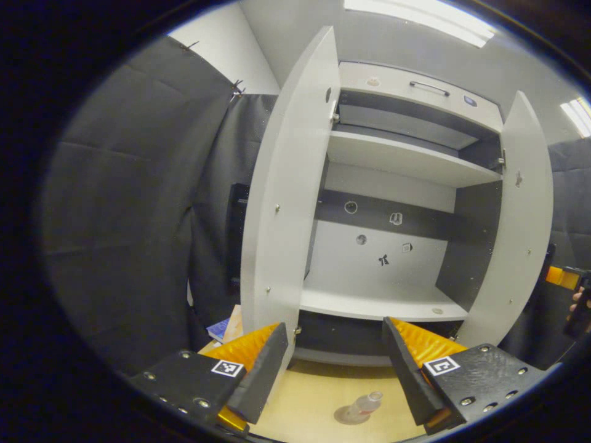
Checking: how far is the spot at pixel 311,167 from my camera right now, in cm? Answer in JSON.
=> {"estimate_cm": 31.4}
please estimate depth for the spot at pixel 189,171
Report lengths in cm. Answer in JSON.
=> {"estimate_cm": 89.3}
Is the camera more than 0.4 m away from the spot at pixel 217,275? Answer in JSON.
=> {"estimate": true}
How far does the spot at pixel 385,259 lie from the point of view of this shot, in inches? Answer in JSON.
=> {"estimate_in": 26.8}
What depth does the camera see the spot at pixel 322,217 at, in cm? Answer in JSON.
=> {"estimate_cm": 72.4}
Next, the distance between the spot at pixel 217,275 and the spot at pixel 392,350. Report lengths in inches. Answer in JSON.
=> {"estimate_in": 42.0}
